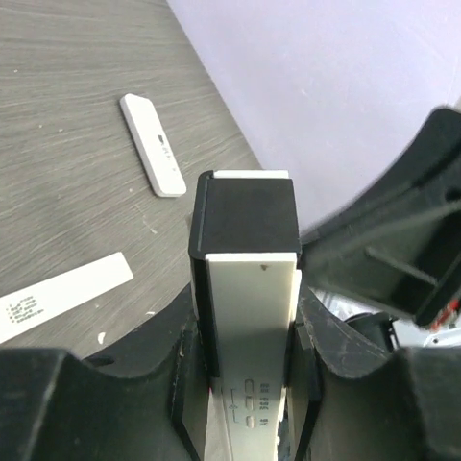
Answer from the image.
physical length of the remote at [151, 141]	13.6 cm
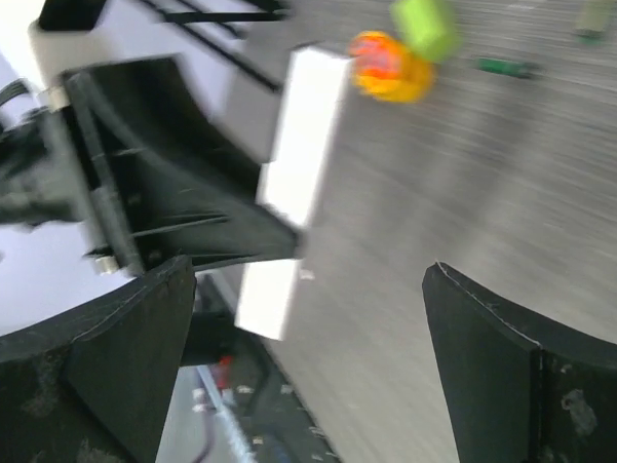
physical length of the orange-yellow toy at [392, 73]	7.3 cm
